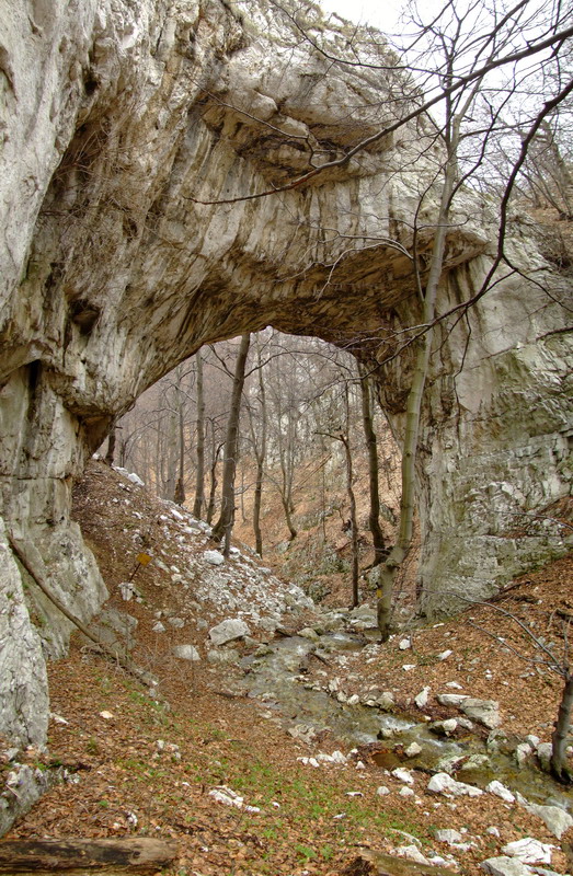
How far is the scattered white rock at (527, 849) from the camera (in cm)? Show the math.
Edges: (502, 847), (551, 860)
True size ≈ 30.4 cm
Size in pixels = √((551 − 502)² + (860 − 847)²) = 51 px
Focal length ≈ 490 px
Distance = focal length × true size ÷ size in pixels = 490 × 30.4 ÷ 51 = 292.1 cm
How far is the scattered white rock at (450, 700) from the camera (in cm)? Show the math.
Edges: (436, 695), (465, 700)
True size ≈ 31.7 cm
Size in pixels = √((465 − 436)² + (700 − 695)²) = 29 px
Distance = focal length × true size ÷ size in pixels = 490 × 31.7 ÷ 29 = 535.6 cm
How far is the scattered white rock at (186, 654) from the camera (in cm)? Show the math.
Edges: (172, 651), (199, 655)
True size ≈ 37.2 cm
Size in pixels = √((199 − 172)² + (655 − 651)²) = 27 px
Distance = focal length × true size ÷ size in pixels = 490 × 37.2 ÷ 27 = 675.1 cm
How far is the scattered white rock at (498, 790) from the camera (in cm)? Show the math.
Edges: (487, 785), (515, 799)
True size ≈ 24.3 cm
Size in pixels = √((515 − 487)² + (799 − 785)²) = 31 px
Distance = focal length × true size ÷ size in pixels = 490 × 24.3 ÷ 31 = 384.1 cm
